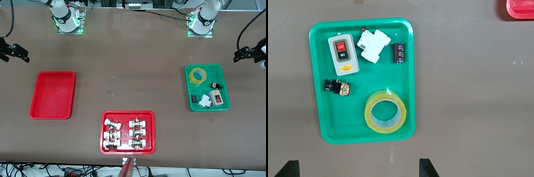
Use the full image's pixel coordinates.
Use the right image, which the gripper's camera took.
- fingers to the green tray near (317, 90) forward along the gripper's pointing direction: 37 centimeters
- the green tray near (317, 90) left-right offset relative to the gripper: left by 14 centimeters
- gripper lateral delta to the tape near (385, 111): right by 4 centimeters
